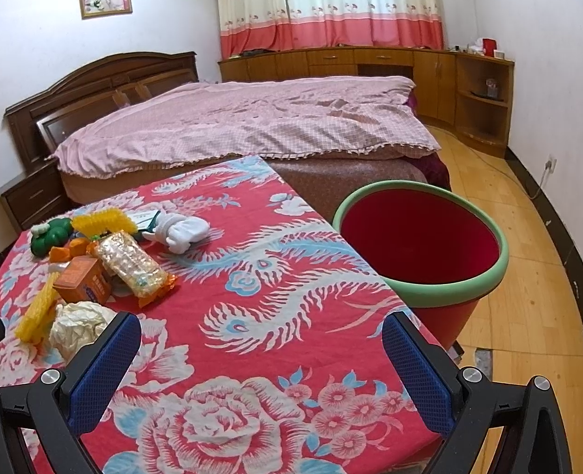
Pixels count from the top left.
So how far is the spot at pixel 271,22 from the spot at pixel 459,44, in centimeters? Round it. I'd say 216cm.
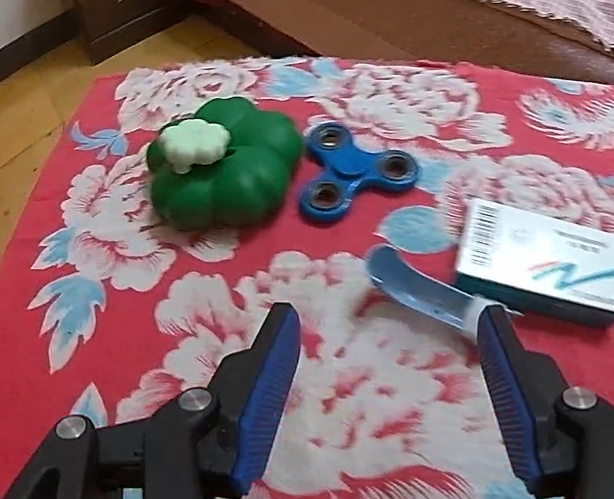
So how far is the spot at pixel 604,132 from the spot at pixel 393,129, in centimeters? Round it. I'd say 16cm.
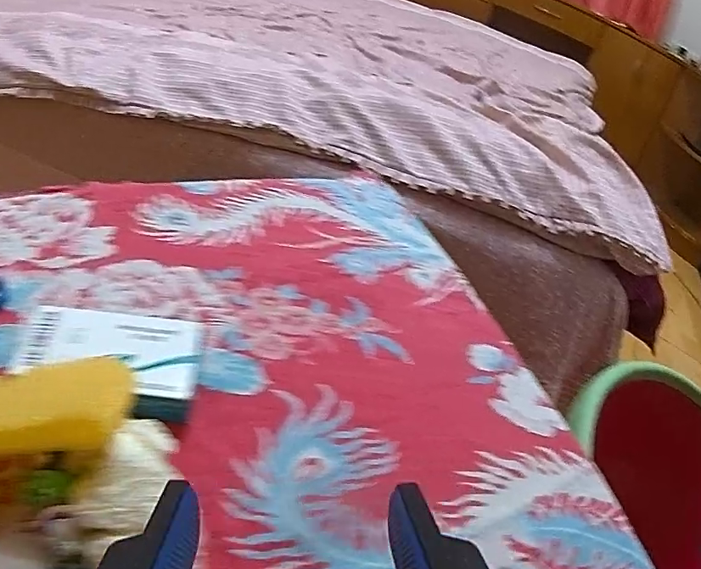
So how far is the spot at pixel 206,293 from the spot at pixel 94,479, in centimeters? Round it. I'd say 15cm.
